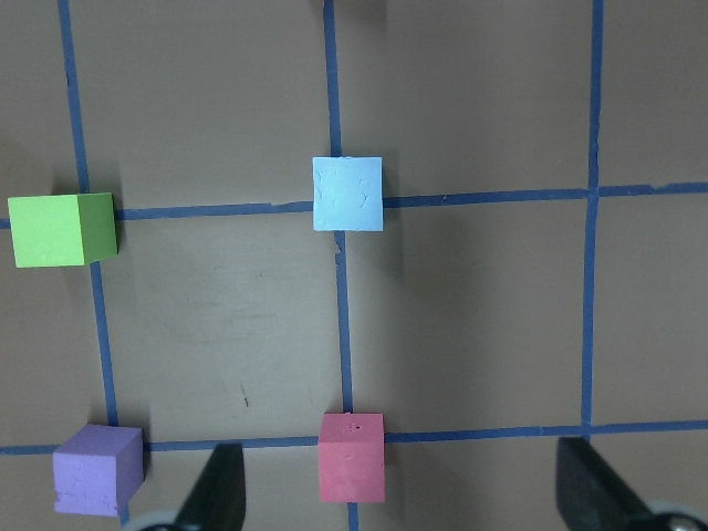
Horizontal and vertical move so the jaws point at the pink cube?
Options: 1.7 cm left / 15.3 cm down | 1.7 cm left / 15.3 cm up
1.7 cm left / 15.3 cm down
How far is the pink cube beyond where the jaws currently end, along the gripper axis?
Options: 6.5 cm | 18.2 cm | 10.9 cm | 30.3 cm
30.3 cm
